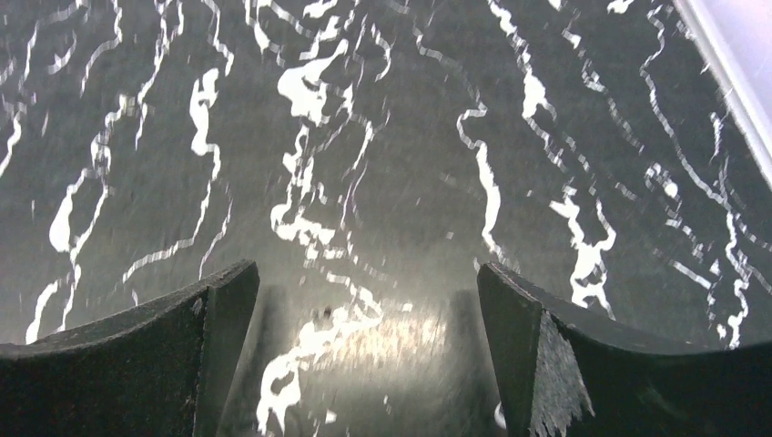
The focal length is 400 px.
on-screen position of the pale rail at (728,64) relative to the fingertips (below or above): Above
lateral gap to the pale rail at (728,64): Right: 8 in
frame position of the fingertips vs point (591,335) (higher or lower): Higher
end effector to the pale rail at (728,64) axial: 5 in
